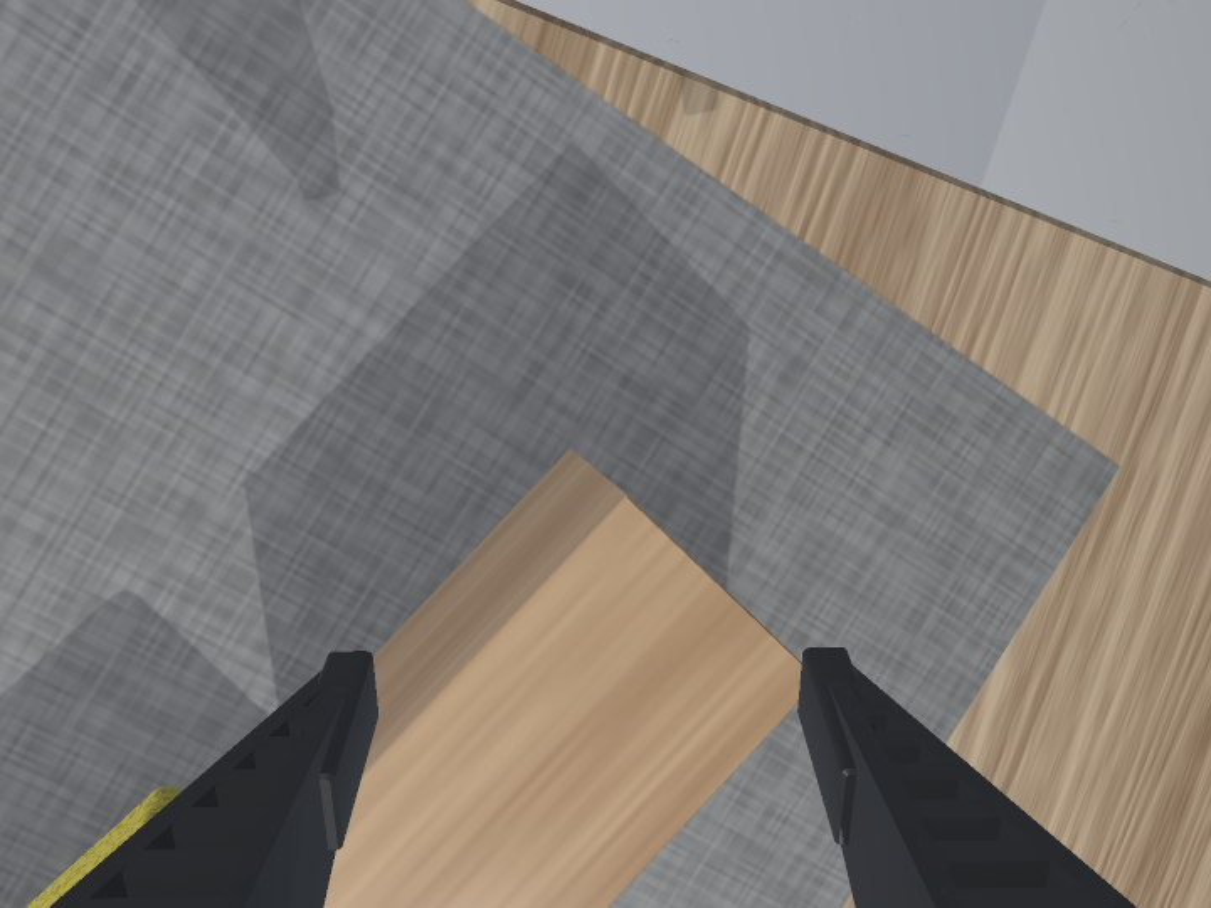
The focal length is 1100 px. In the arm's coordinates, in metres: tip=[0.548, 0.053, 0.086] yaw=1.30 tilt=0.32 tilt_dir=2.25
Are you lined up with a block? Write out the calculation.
Block: at (555, 712)
Where the gripper would land: (562, 634)
Error right in the picture ≈ -0.002 m
Error up in the picture ≈ -0.013 m
Picture right, in the arm's axes = (cos(yaw), sin(yaw)) = (cos(1.30), sin(1.30)) = (0.267, 0.964)
Picture up, in the arm's axes = (-sin(yaw), cos(yaw)) = (-0.964, 0.267)
Move = error right × picture right + error up × picture up = -0.002 × (0.267, 0.964) + (-0.013) × (-0.964, 0.267) = (0.012, -0.005) m
Goal = tip + move = (0.548, 0.053) + (0.012, -0.005) = (0.560, 0.048) m
Distance to move = √(0.012² + (-0.005)²) = 0.013 m
Lined up (within 0.02 m)? 0.013 < 0.02, so yes
